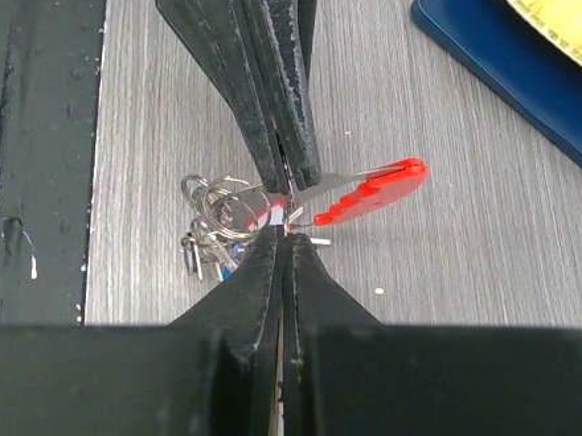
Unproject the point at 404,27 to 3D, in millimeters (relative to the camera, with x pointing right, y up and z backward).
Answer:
(89, 150, -395)

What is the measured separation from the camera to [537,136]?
15.59 inches

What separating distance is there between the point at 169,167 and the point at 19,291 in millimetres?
119

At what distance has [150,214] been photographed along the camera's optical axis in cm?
33.8

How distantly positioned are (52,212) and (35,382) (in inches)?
12.78

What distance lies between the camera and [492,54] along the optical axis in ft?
1.317

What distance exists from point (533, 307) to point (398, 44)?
0.713ft

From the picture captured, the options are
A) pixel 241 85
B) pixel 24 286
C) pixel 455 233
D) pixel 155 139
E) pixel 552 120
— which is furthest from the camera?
pixel 552 120

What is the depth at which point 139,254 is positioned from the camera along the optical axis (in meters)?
0.332

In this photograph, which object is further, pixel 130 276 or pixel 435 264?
pixel 435 264

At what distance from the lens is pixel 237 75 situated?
11.8 cm

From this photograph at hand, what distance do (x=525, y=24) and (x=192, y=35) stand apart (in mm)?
358

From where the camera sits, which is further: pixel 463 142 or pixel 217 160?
pixel 463 142

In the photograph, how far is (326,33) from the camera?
38.3 centimetres

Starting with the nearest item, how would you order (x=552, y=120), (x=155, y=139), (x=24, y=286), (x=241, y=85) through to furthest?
(x=241, y=85) < (x=24, y=286) < (x=155, y=139) < (x=552, y=120)

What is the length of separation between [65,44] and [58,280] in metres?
0.161

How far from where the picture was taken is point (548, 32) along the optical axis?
0.372 m

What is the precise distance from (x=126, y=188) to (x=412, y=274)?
0.200 meters

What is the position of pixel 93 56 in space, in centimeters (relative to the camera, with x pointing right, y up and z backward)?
(-13.7, 11.2, -35.0)

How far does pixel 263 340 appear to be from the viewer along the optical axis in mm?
75

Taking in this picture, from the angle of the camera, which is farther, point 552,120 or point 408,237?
point 552,120

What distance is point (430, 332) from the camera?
0.035 m

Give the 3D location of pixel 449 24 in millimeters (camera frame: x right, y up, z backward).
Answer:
(125, 154, -400)
